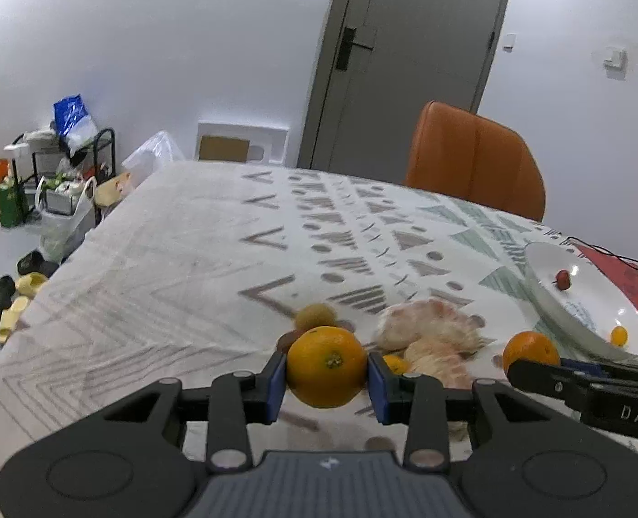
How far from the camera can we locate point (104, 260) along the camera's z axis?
0.239 meters

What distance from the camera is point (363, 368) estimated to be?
13.1 centimetres

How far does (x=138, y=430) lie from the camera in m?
0.061

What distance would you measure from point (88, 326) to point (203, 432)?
0.362ft

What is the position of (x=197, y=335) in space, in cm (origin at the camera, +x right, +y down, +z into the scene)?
(-7.7, 4.7, 19.9)

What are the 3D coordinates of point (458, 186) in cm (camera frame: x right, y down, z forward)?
(35.1, -18.8, 79.5)

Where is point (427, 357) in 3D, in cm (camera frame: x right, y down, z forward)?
(7.2, 6.5, 20.9)

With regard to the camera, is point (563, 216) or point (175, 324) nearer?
point (175, 324)

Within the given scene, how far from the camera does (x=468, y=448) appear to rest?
16.1 centimetres

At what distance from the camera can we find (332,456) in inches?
2.28

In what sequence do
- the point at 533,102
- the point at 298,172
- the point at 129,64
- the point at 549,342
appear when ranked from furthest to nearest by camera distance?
the point at 129,64, the point at 533,102, the point at 298,172, the point at 549,342

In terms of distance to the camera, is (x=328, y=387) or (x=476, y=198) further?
(x=476, y=198)

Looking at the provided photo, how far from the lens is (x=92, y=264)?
0.761 ft

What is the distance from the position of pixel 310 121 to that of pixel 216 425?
168.2 cm

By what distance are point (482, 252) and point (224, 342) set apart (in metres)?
0.322

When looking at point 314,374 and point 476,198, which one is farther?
point 476,198

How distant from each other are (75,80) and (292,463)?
6.655 feet

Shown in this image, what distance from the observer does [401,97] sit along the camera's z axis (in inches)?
60.92

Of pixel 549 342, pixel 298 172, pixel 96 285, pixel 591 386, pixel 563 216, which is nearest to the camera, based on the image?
pixel 591 386

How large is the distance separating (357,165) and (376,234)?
1460mm

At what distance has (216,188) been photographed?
0.395 metres

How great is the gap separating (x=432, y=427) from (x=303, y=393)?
0.228 ft

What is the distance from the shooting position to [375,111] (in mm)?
1582
